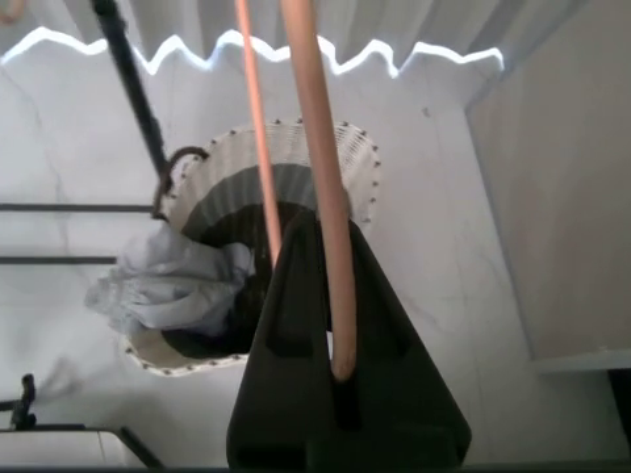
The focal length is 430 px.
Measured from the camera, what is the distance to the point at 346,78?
1350 mm

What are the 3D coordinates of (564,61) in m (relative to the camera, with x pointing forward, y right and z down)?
(1.066, 0.601, -0.426)

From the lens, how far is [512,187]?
1.218m

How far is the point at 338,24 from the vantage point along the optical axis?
1242mm

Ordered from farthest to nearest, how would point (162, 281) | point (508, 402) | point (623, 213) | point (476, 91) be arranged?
point (476, 91) → point (508, 402) → point (623, 213) → point (162, 281)

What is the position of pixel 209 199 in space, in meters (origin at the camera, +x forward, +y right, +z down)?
(0.832, -0.212, -0.074)

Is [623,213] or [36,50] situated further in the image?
[36,50]

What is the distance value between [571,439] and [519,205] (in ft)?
1.990

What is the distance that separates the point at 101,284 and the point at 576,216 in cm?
102.1

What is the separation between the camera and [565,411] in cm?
112.4

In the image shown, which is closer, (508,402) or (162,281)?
(162,281)

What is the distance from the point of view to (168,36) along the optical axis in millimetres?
1229

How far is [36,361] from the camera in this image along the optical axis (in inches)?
37.59

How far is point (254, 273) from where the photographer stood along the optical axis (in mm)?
1077

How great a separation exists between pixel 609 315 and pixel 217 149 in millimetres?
890

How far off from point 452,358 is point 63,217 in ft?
3.552

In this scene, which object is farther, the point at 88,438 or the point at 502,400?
the point at 502,400

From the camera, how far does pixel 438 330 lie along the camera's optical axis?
1.143m

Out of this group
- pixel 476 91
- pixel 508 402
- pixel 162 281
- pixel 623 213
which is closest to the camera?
pixel 162 281

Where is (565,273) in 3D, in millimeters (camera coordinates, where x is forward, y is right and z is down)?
(1050, 593, 90)

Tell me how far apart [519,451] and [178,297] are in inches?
36.88

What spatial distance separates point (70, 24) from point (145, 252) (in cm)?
95.0

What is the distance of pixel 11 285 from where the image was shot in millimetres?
994
